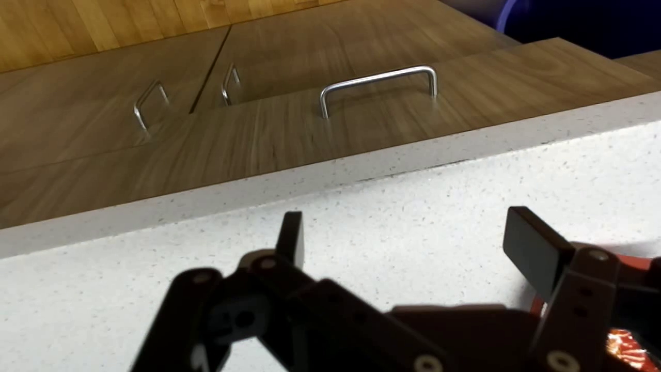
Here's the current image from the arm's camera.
1. Please tell me the depth of point (x=499, y=136) as seen from the camera.
26.2 cm.
2. What depth would a depth sensor at the camera report for point (x=606, y=243)?
30.7 cm.
3. Could you work out the distance between point (x=602, y=105) and point (x=117, y=84)?
69.3 cm.
4. Would you say point (x=409, y=253) lies more than 37 cm from where the camera is? Write 1 for yes and 0 for no.
0
5. Where along the depth axis is point (x=596, y=223), counting from the camera?
29.4 cm.
6. Could you check which is nearer to the camera, point (x=117, y=84) or point (x=323, y=242)?
Point (x=323, y=242).
7. How far from the camera would you say point (x=602, y=105) is?
27.2 cm.
8. Point (x=409, y=253) to point (x=499, y=136), how far?
10.7 cm.
